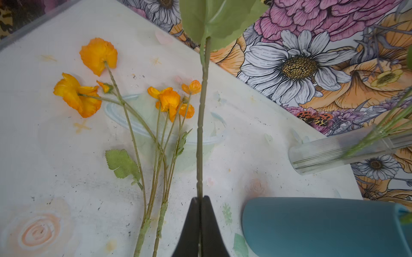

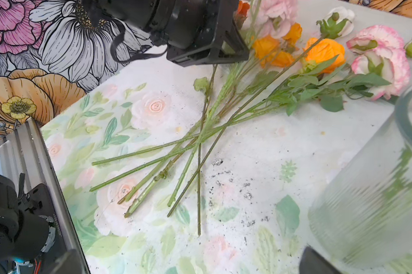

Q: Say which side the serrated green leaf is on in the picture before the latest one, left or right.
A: Left
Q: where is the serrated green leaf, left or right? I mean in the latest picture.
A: Right
